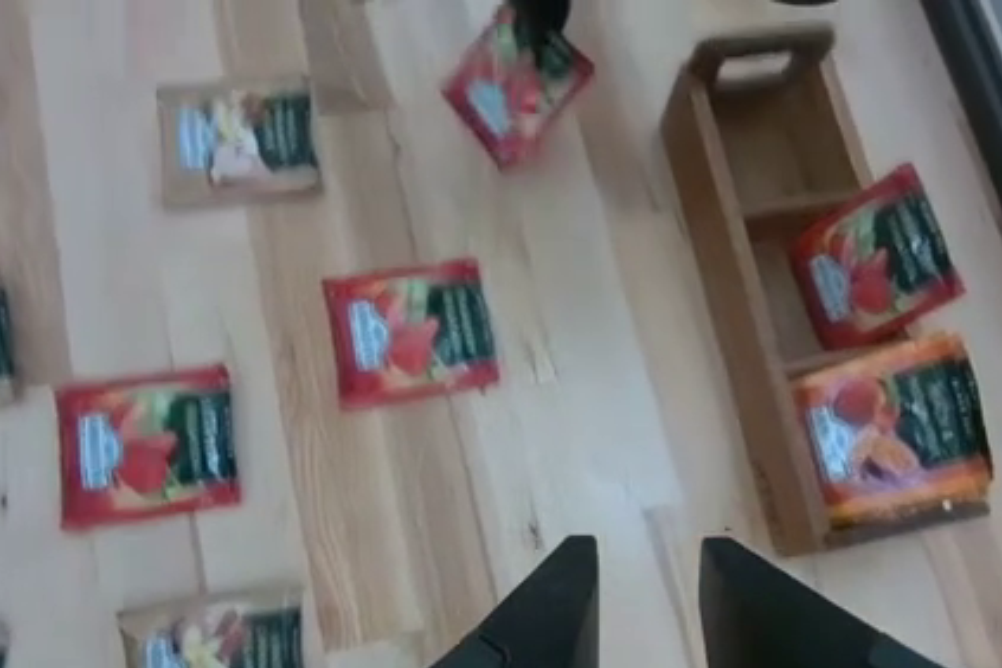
Comparing how far the red strawberry sachet at (143, 425) and the wooden tray at (759, 145) are from the camera, the nearer is the red strawberry sachet.
A gripper closing on the red strawberry sachet at (143, 425) needs an opening of about 0.072 meters.
